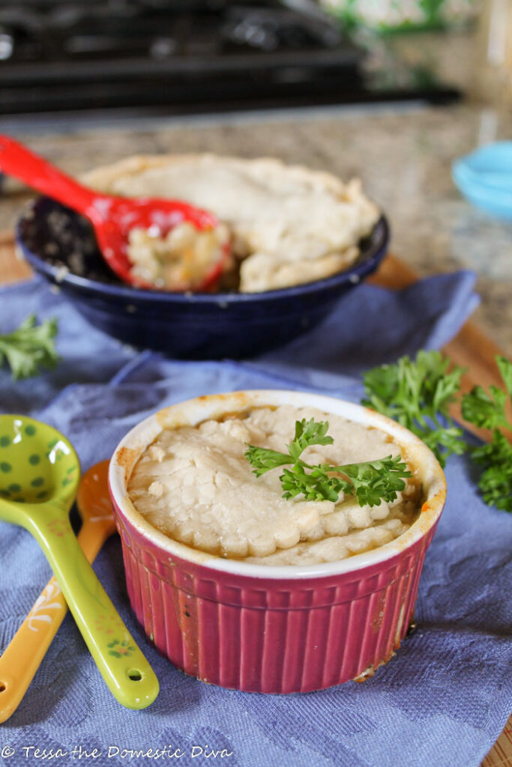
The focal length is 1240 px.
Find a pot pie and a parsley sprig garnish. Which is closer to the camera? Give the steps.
Pot pie: pixel (252, 214), depth ≈ 64.0 cm
Parsley sprig garnish: pixel (328, 475), depth ≈ 46.6 cm
Depths: 46.6 < 64.0
Closer to the camera: parsley sprig garnish
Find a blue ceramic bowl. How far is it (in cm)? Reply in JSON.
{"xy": [179, 311], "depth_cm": 58.3}
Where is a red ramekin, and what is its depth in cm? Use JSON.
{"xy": [273, 599], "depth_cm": 42.8}
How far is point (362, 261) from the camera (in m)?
0.607
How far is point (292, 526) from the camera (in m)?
0.440
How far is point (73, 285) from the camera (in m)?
0.587
